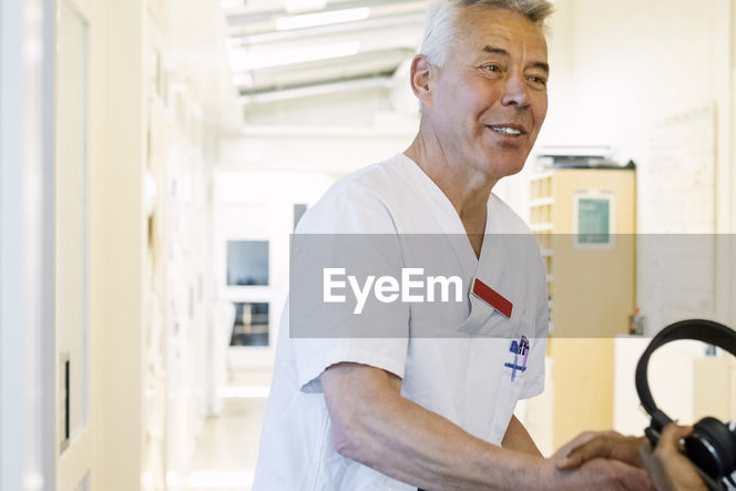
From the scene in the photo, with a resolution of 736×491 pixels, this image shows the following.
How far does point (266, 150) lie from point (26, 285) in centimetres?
1322

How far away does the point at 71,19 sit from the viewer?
350 cm

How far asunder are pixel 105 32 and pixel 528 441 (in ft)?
8.12

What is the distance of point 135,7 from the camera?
13.2 ft

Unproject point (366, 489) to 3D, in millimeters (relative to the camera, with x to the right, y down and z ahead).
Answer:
(-2, 357, 1747)

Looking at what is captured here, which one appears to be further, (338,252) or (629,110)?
(629,110)

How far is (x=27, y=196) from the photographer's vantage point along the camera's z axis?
1506mm

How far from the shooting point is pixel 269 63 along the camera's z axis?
11.4 meters

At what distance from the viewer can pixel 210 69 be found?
335 inches

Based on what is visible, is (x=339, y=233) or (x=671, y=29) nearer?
(x=339, y=233)

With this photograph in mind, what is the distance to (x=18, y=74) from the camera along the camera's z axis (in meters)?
1.51

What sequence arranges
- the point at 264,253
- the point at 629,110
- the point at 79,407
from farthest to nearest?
the point at 264,253
the point at 629,110
the point at 79,407

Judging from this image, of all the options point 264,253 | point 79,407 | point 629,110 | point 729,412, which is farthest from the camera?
point 264,253

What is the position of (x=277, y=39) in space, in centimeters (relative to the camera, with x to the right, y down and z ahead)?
(-75, -174, 1032)

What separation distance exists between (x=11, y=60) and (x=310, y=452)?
0.68 meters

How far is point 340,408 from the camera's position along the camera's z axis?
167 cm

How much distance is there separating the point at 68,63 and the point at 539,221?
486cm

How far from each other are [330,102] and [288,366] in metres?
13.9

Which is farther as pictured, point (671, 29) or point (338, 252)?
point (671, 29)

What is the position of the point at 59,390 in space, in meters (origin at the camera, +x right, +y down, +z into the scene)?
(-0.82, 0.39, 3.30)

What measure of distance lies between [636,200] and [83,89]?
161 inches

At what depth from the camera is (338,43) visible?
11.1 metres

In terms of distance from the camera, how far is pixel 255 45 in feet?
34.5
